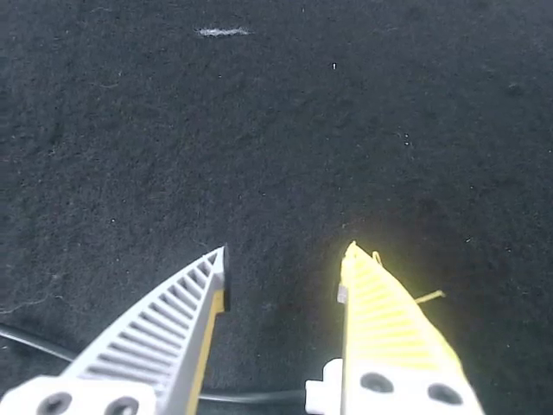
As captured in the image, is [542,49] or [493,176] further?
[542,49]

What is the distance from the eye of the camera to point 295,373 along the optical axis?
6.58 inches

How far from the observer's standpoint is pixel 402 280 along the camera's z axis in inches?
7.44

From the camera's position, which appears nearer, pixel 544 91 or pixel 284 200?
pixel 284 200

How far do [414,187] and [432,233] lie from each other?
28 mm

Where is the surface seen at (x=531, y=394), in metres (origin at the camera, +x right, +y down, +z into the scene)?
(0.113, 0.082, 0.166)

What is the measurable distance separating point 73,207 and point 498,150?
240 mm

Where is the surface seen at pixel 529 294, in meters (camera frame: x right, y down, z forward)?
(0.125, 0.045, 0.188)

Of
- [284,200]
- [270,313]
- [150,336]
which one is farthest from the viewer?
[284,200]

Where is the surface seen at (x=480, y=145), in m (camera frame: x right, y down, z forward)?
(0.127, -0.032, 0.234)

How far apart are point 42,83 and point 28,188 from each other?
79 millimetres

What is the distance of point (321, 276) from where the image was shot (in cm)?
18.9

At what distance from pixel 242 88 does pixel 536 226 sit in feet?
0.605

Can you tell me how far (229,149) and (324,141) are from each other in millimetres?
56

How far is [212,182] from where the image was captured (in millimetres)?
214

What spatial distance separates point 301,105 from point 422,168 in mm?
82

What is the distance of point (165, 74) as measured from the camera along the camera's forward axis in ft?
0.838

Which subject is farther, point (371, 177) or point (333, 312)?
point (371, 177)

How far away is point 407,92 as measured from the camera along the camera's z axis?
25.4 centimetres

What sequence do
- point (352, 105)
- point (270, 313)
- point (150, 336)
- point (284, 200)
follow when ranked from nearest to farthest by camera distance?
point (150, 336) < point (270, 313) < point (284, 200) < point (352, 105)

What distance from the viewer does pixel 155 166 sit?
0.717 ft

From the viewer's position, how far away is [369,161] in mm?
225

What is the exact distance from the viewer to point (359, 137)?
0.767 feet
